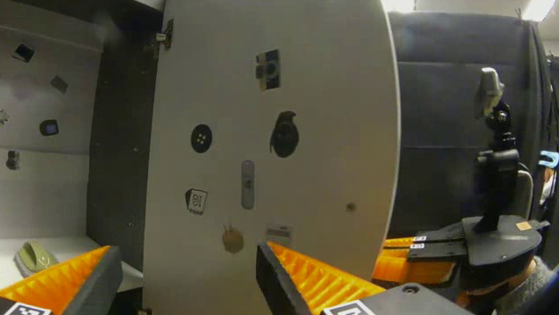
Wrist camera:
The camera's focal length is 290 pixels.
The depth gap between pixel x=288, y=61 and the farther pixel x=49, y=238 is 18.3 cm.
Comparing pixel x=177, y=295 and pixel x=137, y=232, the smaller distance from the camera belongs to pixel x=177, y=295.
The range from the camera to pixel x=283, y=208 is 31.8 cm.
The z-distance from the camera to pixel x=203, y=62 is 38.1 cm.
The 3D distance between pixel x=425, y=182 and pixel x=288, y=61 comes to 121.8 cm.
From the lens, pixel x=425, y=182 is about 126.5 cm away.
